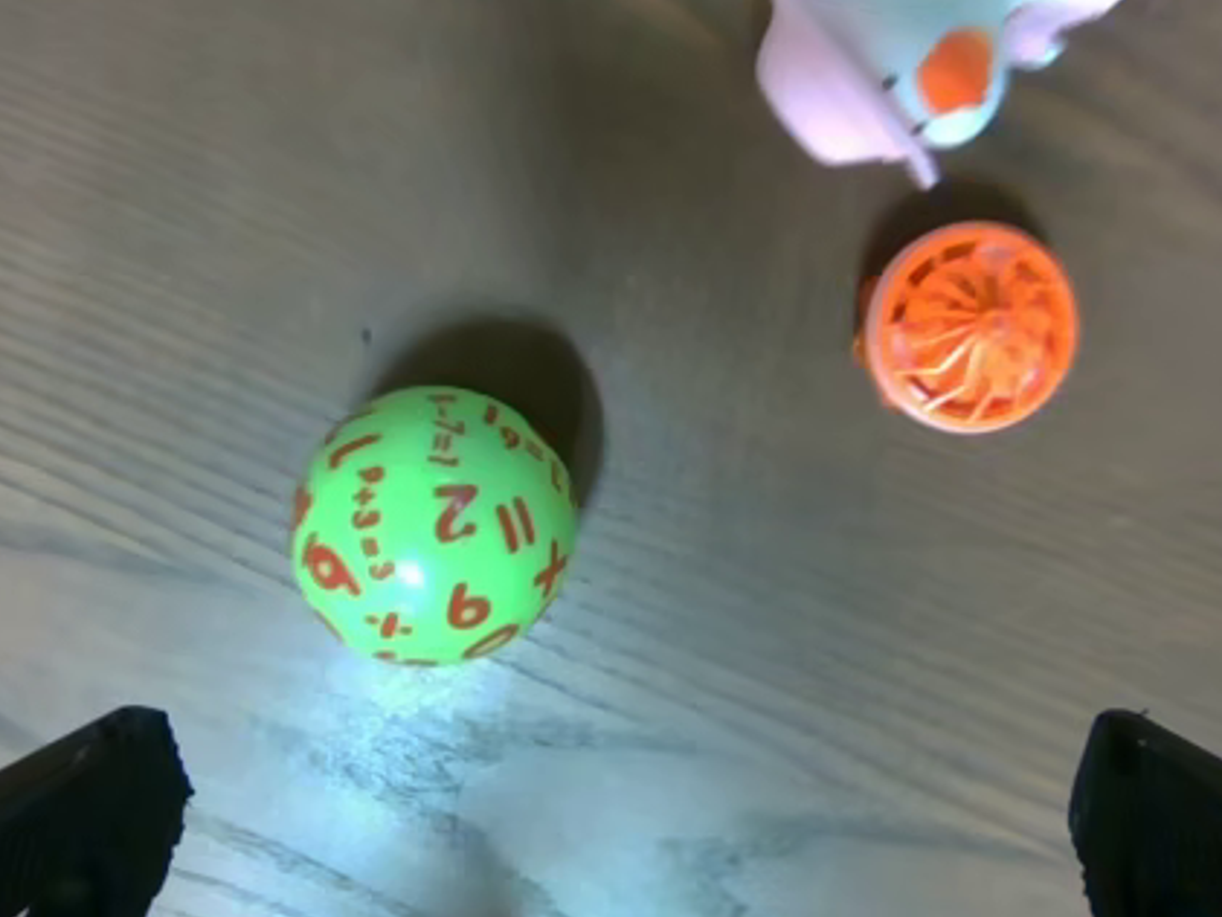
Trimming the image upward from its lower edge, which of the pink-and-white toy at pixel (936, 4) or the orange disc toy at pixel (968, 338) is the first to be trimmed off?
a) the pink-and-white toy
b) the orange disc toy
b) the orange disc toy
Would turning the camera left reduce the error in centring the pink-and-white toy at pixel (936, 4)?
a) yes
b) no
b) no
